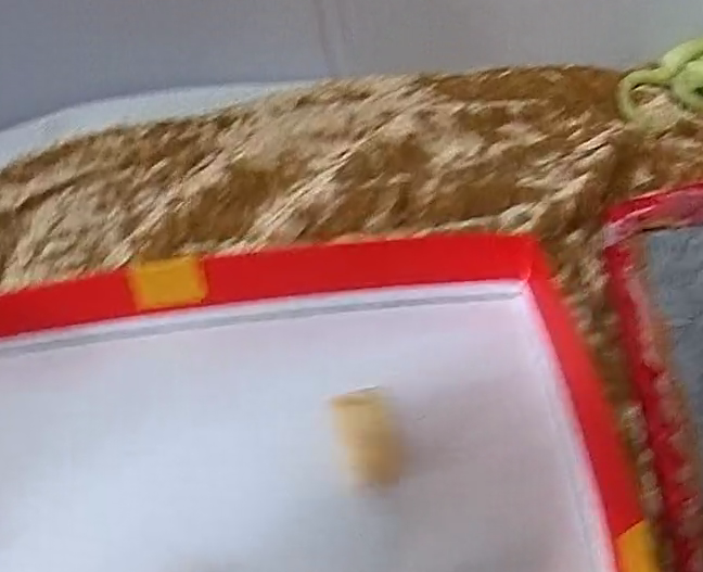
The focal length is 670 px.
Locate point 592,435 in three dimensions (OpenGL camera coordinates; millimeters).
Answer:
(74, -40, -188)

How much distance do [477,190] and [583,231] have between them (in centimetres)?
4.8

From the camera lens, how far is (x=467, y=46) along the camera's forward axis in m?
0.369

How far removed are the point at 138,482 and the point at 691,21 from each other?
394 mm

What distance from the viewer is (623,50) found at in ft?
1.199

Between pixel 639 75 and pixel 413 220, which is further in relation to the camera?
pixel 639 75

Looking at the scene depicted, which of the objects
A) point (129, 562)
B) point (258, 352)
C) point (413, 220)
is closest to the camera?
point (129, 562)

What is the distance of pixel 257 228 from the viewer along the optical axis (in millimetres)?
277

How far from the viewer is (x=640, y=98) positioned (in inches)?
13.81

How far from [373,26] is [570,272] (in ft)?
0.625

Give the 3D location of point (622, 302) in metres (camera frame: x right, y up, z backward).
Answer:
(0.099, -0.001, -0.231)

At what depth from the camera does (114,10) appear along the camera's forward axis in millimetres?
340

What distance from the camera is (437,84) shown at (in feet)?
1.170

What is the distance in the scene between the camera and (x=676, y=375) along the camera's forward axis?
0.678ft

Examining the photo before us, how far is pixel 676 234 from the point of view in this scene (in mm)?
250

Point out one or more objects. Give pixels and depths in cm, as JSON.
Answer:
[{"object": "brown patterned cloth", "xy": [335, 169], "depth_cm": 29.5}, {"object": "tray", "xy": [227, 275], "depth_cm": 23.7}]

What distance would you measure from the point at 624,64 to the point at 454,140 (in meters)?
0.153

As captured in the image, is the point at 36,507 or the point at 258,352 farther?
the point at 258,352
